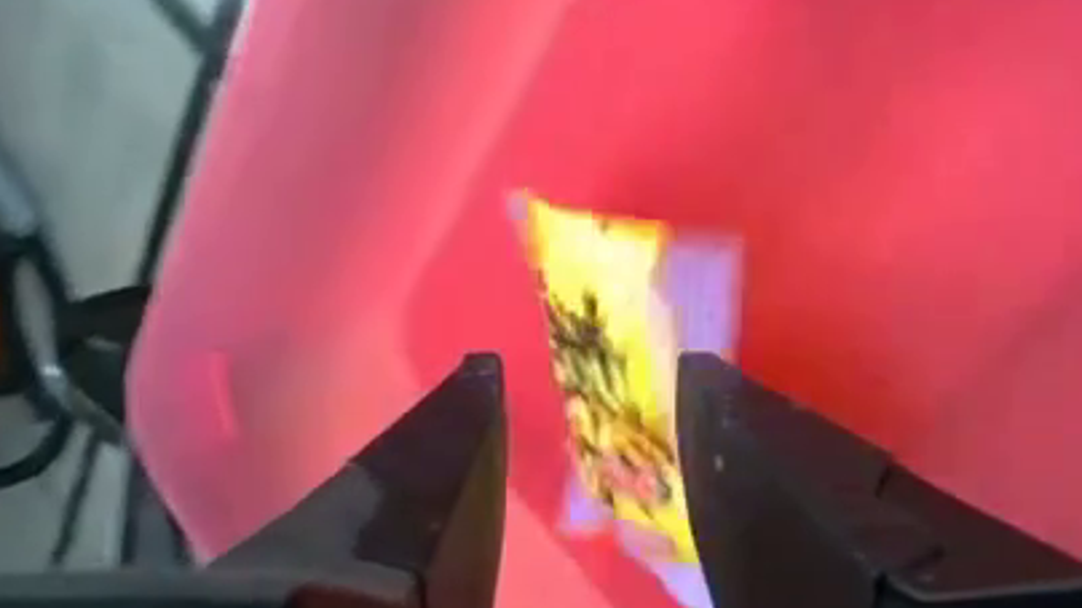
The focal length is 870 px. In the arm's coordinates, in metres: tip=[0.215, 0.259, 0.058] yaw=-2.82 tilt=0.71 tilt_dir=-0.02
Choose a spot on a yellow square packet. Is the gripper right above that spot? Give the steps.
Yellow square packet: pixel (620, 405)
Going straight down, the gripper lands at: (790, 308)
Offset right in the picture ~ -0.020 m
Offset up in the picture ~ -0.015 m
Picture right, in the arm's axes = (cos(yaw), sin(yaw)) = (cos(-2.82), sin(-2.82)) = (-0.949, -0.316)
Picture up, in the arm's axes = (-sin(yaw), cos(yaw)) = (0.316, -0.949)
Move = offset right * picture right + offset up * picture up = -0.020 * (-0.949, -0.316) + (-0.015) * (0.316, -0.949) = (0.014, 0.021) m
Goal = tip + move = (0.215, 0.259) + (0.014, 0.021) = (0.229, 0.280) m
Length of the move = sqrt(0.014**2 + 0.021**2) = 0.025 m
Lined up (within 0.02 m)? 0.025 >= 0.02, so no
